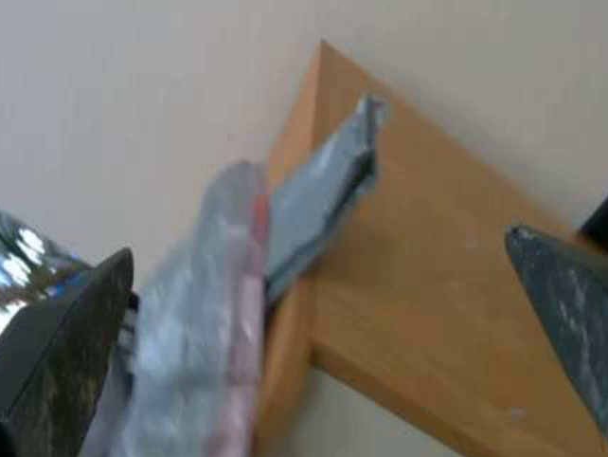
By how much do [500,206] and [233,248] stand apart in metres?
0.369

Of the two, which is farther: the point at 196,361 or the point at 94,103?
the point at 94,103

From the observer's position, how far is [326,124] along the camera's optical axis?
398 mm

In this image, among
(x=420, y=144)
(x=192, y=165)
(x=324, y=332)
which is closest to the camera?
(x=324, y=332)

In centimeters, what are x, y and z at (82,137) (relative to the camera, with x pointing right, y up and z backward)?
(-29.7, 9.2, -60.7)

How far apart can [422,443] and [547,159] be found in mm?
425

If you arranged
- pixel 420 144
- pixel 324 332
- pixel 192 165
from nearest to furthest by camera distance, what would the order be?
pixel 324 332, pixel 420 144, pixel 192 165

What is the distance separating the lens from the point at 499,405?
0.299m

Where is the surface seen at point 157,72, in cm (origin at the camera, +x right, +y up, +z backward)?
(-18.1, 14.6, -56.3)

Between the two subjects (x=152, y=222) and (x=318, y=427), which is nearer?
(x=318, y=427)

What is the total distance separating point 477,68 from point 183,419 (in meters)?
0.453

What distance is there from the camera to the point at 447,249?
38.5 centimetres

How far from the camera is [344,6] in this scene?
1.699 feet

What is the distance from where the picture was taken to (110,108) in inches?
23.10

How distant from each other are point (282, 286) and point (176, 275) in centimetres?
6.3

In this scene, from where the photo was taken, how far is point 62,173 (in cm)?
63.4

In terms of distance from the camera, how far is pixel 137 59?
1.828ft

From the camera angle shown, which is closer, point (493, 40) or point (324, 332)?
point (324, 332)

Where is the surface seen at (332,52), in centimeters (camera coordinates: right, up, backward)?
(3.3, 15.0, -52.2)

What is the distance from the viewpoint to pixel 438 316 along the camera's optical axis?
318 millimetres

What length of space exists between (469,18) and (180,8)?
33.0 cm

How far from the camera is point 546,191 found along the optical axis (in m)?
0.605

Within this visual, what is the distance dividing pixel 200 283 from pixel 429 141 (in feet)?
1.111
